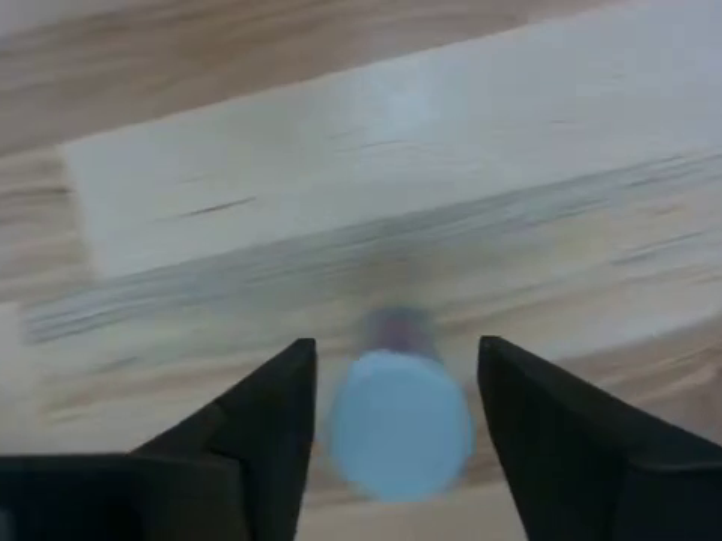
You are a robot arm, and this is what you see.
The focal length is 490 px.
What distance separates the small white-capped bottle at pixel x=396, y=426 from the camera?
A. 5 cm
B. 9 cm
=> B.
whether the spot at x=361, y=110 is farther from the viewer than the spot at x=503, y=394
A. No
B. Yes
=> B.
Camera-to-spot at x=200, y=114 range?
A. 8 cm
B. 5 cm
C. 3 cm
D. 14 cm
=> D.
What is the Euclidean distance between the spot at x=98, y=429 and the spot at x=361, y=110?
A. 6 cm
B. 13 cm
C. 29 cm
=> B.
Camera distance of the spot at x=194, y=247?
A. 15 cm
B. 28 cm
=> A.
